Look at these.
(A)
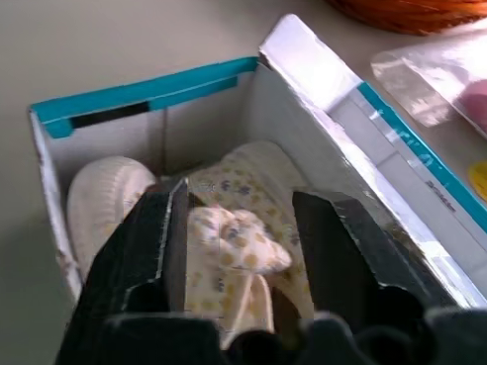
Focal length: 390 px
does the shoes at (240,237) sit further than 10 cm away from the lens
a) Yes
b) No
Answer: a
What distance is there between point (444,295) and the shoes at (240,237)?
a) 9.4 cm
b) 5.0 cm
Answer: a
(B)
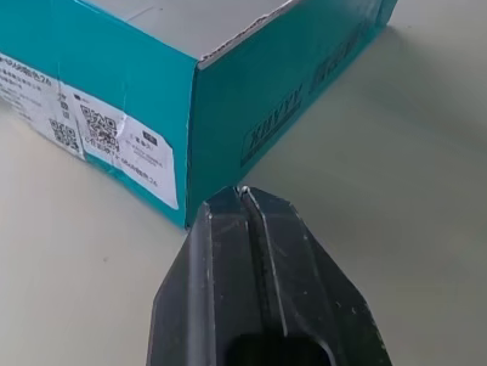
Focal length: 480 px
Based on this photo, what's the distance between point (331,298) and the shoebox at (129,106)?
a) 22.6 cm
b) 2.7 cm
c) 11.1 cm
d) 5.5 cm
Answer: c
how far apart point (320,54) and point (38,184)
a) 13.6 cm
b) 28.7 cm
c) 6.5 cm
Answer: a
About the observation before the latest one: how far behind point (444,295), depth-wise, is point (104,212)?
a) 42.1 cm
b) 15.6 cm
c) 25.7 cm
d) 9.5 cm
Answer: d
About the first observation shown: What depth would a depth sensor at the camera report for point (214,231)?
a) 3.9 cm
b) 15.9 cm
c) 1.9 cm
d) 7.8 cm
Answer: b
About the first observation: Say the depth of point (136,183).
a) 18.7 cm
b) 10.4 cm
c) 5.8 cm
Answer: a
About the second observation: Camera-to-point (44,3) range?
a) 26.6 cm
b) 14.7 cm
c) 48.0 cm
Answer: b
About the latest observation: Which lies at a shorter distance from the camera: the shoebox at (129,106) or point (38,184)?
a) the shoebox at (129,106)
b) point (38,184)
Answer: a
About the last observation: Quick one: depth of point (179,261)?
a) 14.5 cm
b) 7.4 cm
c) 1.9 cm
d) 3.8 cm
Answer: b
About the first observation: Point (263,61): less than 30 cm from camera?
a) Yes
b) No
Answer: a
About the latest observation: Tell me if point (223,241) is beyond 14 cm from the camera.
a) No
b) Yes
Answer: a
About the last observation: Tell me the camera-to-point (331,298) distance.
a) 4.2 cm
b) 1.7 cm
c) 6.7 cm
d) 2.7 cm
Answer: c
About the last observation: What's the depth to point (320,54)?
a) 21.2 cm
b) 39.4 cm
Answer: a
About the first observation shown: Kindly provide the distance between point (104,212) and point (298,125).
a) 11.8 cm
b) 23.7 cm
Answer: a
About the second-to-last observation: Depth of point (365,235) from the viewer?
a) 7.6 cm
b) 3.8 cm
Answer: a
